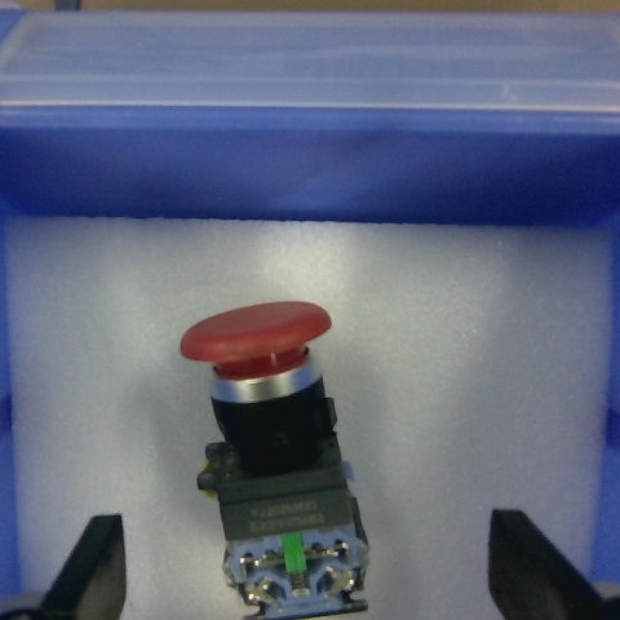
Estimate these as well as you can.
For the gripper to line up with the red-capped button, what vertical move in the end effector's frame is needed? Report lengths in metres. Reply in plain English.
In the wrist view, the vertical jog that puts the tool tip in line with the red-capped button is 0.052 metres up.
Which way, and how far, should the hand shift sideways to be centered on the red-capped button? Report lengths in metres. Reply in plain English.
The arm's lateral step to align the jaws with the red-capped button is 0.013 metres left.
